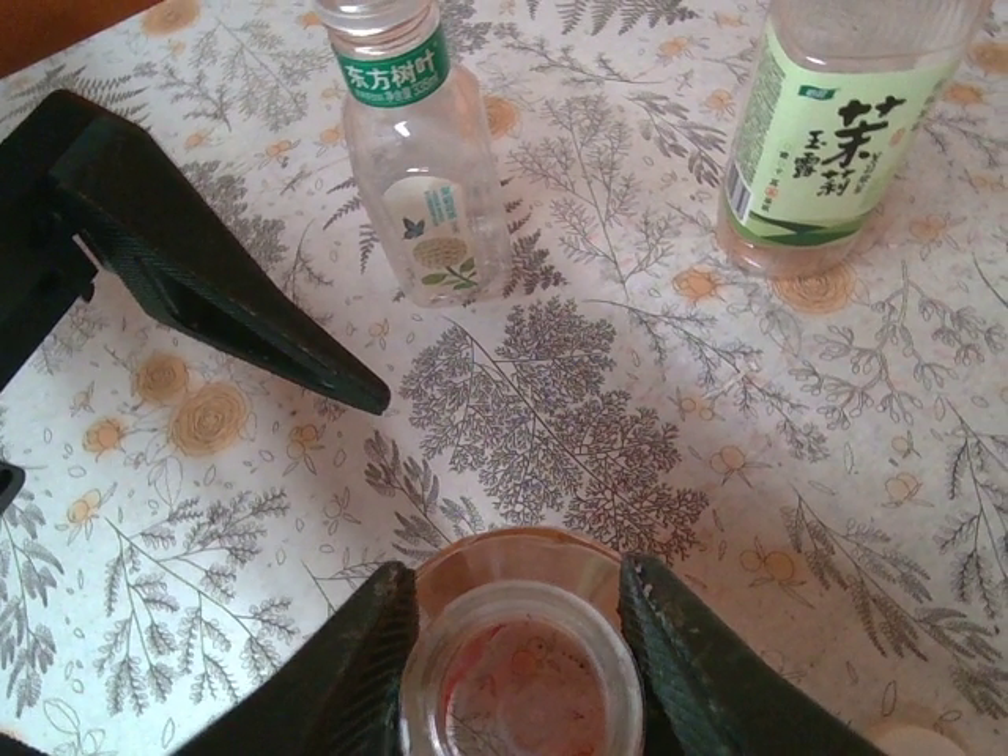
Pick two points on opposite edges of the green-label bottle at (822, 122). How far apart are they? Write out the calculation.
Physical size ≈ 6.1 cm
Edges: (747, 101), (907, 147)
Size in pixels = sqrt((907 - 747)^2 + (147 - 101)^2) = 166 px
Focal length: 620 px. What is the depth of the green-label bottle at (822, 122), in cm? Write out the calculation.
Depth = focal length * physical size / size in pixels = 620 * 6.1 / 166 = 22.8 cm
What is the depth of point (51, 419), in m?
0.31
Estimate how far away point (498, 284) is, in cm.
31.2
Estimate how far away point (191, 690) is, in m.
0.24
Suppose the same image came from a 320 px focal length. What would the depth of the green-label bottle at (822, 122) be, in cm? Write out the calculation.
Depth = focal length * physical size / size in pixels = 320 * 6.1 / 166 = 11.8 cm
